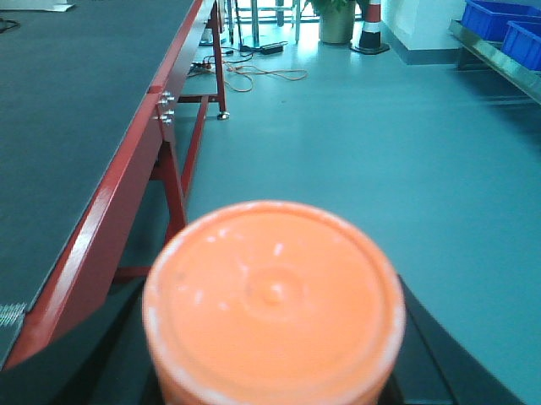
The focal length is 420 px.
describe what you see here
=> A round orange object is close to the camera in front of a green floor, with a dark-topped, red-framed bench or conveyor on the left and blue bins at the upper right.
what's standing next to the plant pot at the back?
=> A red and white traffic cone is standing next to the plant pot.
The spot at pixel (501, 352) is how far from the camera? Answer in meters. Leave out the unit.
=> 1.31
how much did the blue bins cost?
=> I can't tell what the blue bins cost from a photo.
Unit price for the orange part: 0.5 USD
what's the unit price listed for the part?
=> 0.5 USD
